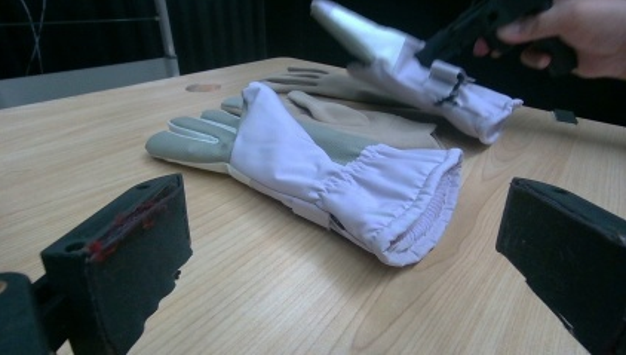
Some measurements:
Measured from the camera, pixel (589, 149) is 31 cm away.
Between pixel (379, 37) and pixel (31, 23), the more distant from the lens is pixel (31, 23).
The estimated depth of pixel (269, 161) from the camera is 21 cm.
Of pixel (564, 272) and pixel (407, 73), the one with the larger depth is pixel (407, 73).
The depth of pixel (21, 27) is 79 cm.
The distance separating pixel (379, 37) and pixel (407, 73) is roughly 5 cm.
